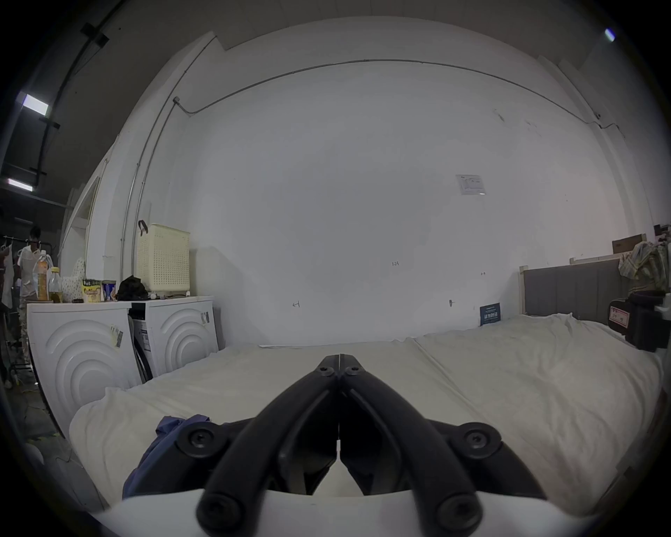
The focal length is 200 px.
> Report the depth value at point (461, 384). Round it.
47 cm
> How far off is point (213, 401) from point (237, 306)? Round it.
92 cm
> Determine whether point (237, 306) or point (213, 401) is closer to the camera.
point (213, 401)
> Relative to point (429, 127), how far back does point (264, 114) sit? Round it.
23 cm
